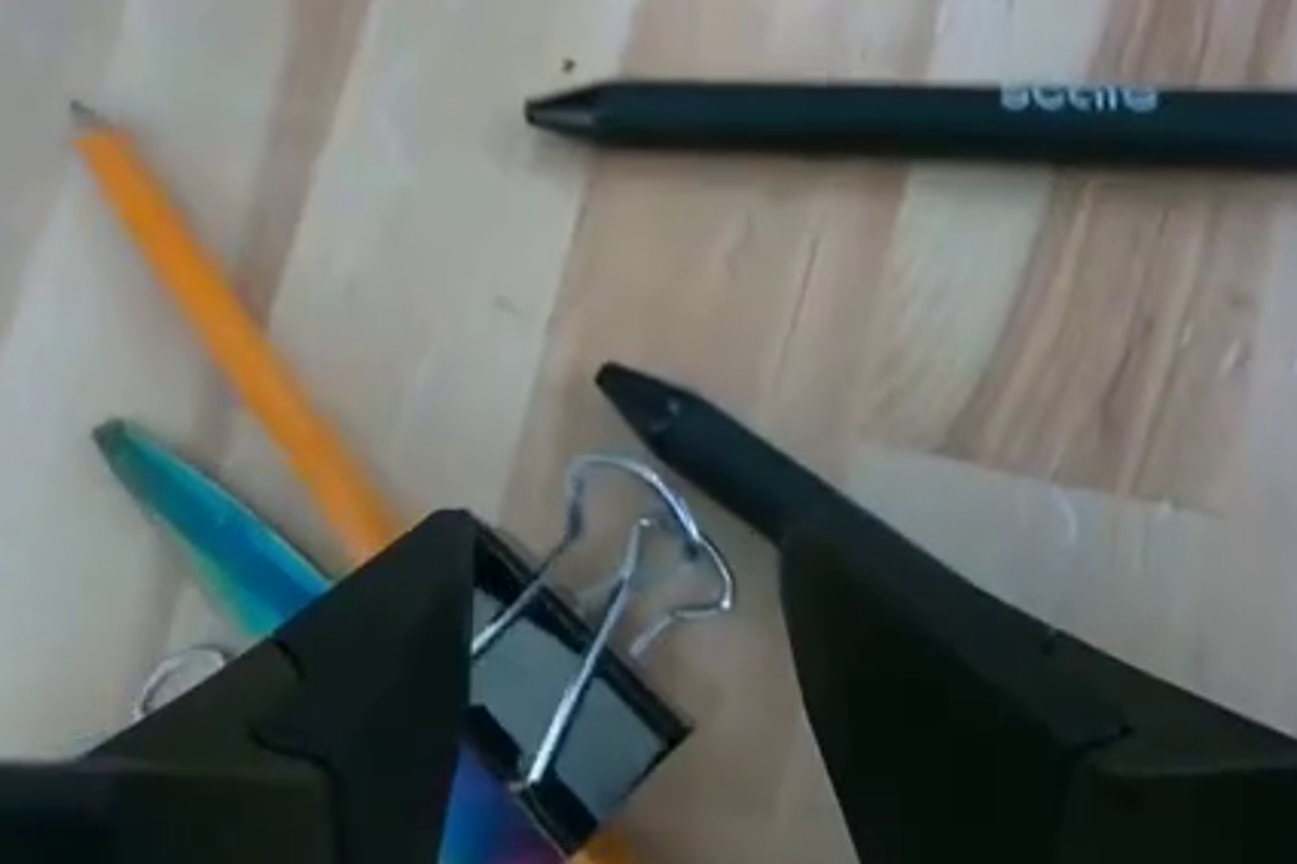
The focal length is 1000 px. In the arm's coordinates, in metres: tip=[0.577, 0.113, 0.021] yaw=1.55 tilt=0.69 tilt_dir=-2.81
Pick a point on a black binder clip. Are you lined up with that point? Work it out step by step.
Black binder clip: pixel (575, 712)
Where the gripper would land if lowered vertically: (678, 588)
Offset right in the image ≈ -0.013 m
Offset up in the image ≈ -0.015 m
Image right, in the arm's axes = (cos(yaw), sin(yaw)) = (cos(1.55), sin(1.55)) = (0.021, 1.000)
Image up, in the arm's axes = (-sin(yaw), cos(yaw)) = (-1.000, 0.021)
Move = offset right × image right + offset up × image up = -0.013 × (0.021, 1.000) + (-0.015) × (-1.000, 0.021) = (0.015, -0.013) m
Goal = tip + move = (0.577, 0.113) + (0.015, -0.013) = (0.592, 0.100) m
Distance to move = √(0.015² + (-0.013)²) = 0.01985 m
Lined up (within 0.02 m)? 0.01985 < 0.02, so yes
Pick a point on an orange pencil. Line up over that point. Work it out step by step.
Orange pencil: pixel (230, 364)
Where the gripper would land if lowered vertically: (678, 588)
Offset right in the image ≈ -0.065 m
Offset up in the image ≈ 0.034 m
Image right, in the arm's axes = (cos(yaw), sin(yaw)) = (cos(1.55), sin(1.55)) = (0.021, 1.000)
Image up, in the arm's axes = (-sin(yaw), cos(yaw)) = (-1.000, 0.021)
Move = offset right × image right + offset up × image up = -0.065 × (0.021, 1.000) + 0.034 × (-1.000, 0.021) = (-0.035, -0.064) m
Goal = tip + move = (0.577, 0.113) + (-0.035, -0.064) = (0.542, 0.049) m
Distance to move = √((-0.035)² + (-0.064)²) = 0.073 m
Already lined up (within 0.02 m)? 0.073 ≥ 0.02, so no
